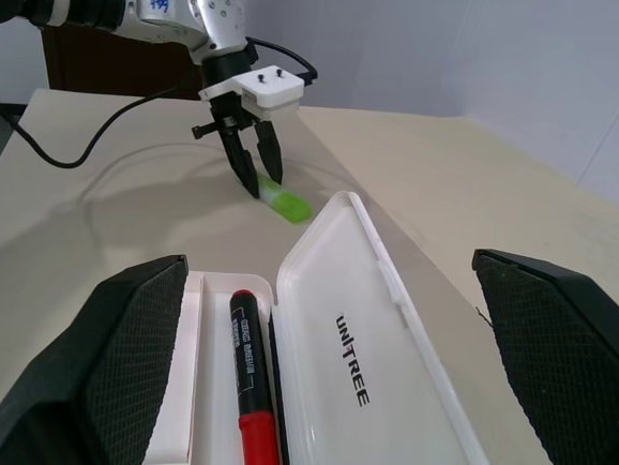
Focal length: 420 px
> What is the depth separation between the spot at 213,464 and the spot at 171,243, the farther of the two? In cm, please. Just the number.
14.8
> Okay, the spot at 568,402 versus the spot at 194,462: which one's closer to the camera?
spot at 568,402
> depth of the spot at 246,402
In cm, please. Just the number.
22.2
